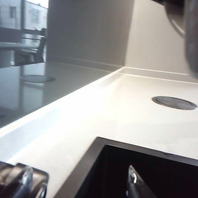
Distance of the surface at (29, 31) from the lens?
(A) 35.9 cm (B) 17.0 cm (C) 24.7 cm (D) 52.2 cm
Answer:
(A)
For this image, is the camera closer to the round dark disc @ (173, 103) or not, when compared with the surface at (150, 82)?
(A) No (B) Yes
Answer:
(B)
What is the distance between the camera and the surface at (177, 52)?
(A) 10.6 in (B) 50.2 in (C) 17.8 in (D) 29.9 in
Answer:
(B)
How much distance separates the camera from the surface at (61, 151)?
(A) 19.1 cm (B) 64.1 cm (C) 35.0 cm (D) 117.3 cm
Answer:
(C)
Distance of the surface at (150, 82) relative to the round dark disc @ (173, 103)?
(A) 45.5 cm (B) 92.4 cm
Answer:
(A)
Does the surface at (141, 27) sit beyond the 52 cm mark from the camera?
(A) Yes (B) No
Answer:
(A)
